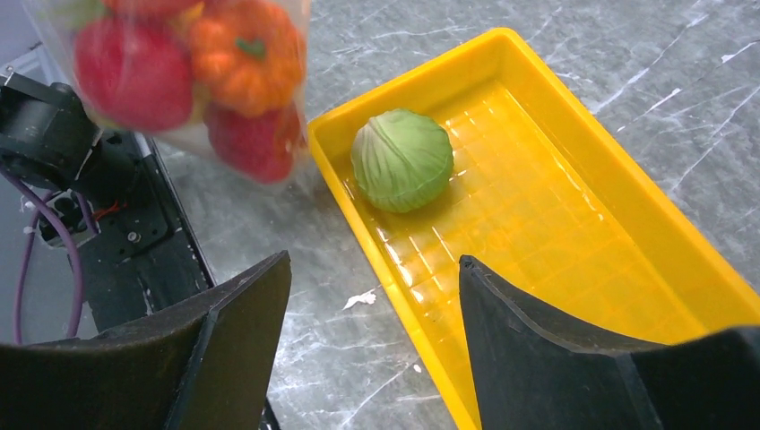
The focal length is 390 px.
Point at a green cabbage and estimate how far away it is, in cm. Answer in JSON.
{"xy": [402, 154], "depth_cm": 33.9}
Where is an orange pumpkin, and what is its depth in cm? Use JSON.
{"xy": [246, 42], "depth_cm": 26.0}
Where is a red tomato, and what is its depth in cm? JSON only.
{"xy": [133, 72], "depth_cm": 24.9}
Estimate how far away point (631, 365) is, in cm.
4.4
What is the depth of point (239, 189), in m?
0.443
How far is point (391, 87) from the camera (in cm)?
39.4
